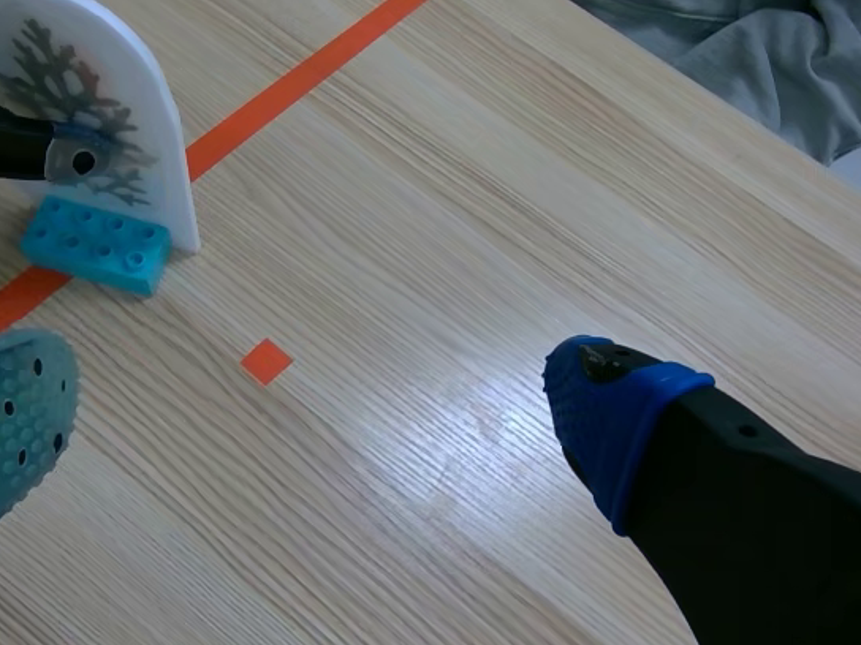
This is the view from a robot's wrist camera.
> To grasp the brick located at <95, 245>, what opening width is needed? (in centimeters)
4 centimeters
> What's the end-to-end length of the brick located at <95, 245>? (in centimeters)
7 centimeters
> The brick located at <95, 245> or the card located at <45, 37>: which one is farther away from the camera?
The brick
